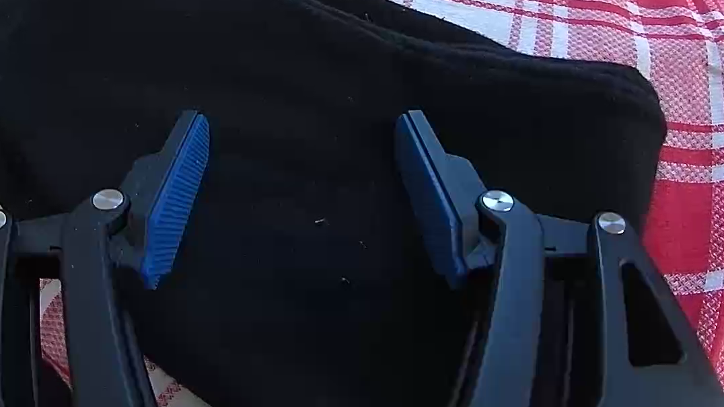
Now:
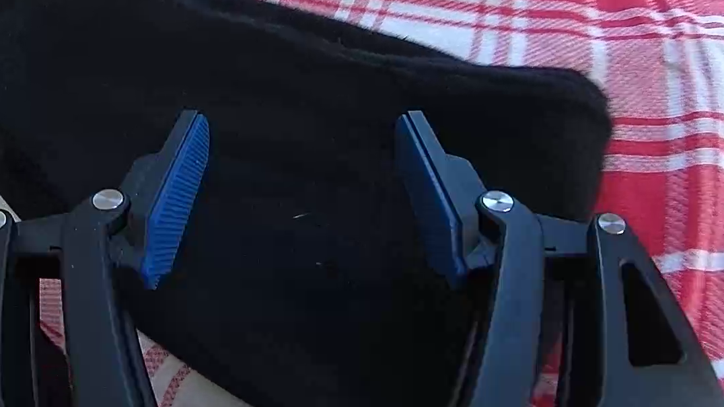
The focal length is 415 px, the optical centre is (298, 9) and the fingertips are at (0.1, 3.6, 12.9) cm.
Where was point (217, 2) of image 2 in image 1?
out of view
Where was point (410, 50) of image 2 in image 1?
[443, 32]
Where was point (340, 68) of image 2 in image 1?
[356, 56]
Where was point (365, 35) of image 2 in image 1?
[396, 10]
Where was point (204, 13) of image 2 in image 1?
out of view
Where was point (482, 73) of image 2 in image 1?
[519, 64]
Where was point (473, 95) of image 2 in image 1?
[499, 88]
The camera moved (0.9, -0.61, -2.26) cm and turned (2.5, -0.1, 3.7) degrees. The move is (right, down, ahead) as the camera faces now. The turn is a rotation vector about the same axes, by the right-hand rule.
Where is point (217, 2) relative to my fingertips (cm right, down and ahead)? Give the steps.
Same point in image 1: out of view, so can't triangulate
Depth: about 20.9 cm
Right of the camera = (x - centre x) * depth / focal length = (217 - 298) * 20.9 / 415 = -4.1 cm
Down from the camera = (y - centre y) * depth / focal length = (2 - 9) * 20.9 / 415 = -0.4 cm
From the fingertips = (right, down, depth) - fingertips = (-4.1, -0.4, 20.9) - (0.1, 3.6, 12.9) = (-4.2, -4.0, 8.0) cm
Between the fingers? no
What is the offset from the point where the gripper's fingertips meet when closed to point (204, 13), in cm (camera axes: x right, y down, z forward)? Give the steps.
Same point in image 1: out of view, so can't triangulate
Depth: about 19.4 cm
Right of the camera = (x - centre x) * depth / focal length = (204 - 298) * 19.4 / 415 = -4.4 cm
Down from the camera = (y - centre y) * depth / focal length = (13 - 9) * 19.4 / 415 = 0.2 cm
From the fingertips = (right, down, depth) - fingertips = (-4.4, 0.2, 19.4) - (0.1, 3.6, 12.9) = (-4.5, -3.4, 6.5) cm
Between the fingers? no
